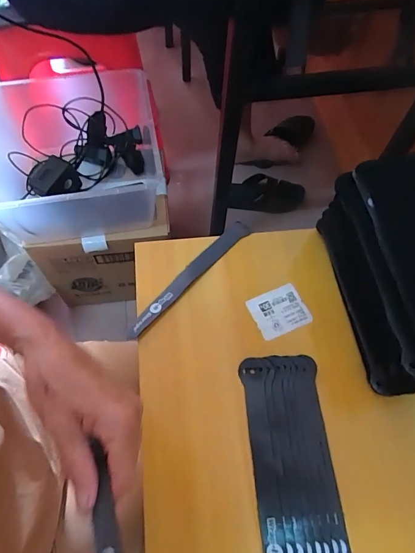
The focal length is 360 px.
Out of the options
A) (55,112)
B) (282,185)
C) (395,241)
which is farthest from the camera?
(282,185)

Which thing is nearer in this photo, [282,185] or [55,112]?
[55,112]

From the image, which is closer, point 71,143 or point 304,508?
point 304,508

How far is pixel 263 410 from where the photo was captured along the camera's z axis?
1.135 feet

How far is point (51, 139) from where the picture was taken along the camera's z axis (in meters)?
0.758

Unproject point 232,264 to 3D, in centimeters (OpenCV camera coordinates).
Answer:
(2.8, -1.4, 42.0)

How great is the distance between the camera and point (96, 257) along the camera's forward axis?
0.746m

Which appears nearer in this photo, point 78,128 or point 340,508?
point 340,508

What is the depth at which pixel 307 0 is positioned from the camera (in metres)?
0.773

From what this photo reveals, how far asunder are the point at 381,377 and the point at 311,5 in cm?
80.9

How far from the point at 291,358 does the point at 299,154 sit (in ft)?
3.070

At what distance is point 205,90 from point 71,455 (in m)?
1.520

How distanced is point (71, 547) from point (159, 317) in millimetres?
248

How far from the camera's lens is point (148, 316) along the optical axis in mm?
384

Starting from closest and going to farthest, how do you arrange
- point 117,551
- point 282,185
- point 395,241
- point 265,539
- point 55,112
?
point 117,551
point 265,539
point 395,241
point 55,112
point 282,185

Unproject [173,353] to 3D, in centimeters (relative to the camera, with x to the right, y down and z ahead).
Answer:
(-3.7, 8.1, 37.7)

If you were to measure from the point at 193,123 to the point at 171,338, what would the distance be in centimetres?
134.3

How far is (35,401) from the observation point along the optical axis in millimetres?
230

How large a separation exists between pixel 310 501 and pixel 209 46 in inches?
37.35

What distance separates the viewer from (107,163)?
2.477ft

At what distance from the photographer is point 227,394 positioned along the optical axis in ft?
1.169

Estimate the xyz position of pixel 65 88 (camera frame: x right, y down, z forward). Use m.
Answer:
(-0.281, -0.368, 0.699)

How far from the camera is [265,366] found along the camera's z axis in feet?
1.188
